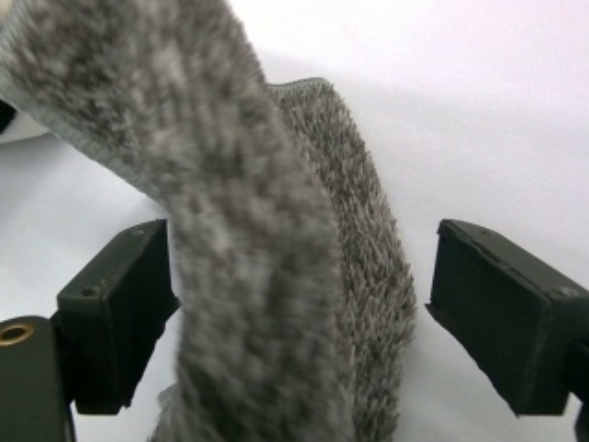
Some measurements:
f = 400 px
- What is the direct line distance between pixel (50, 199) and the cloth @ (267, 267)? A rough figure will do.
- 7 in
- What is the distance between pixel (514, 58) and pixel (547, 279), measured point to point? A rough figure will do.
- 6 in
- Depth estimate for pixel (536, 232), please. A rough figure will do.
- 6 in
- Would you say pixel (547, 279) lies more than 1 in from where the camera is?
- Yes
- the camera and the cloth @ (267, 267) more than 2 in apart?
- Yes
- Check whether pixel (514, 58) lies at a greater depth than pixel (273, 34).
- No
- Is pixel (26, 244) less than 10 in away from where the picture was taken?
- Yes
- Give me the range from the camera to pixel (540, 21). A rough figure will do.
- 7 in
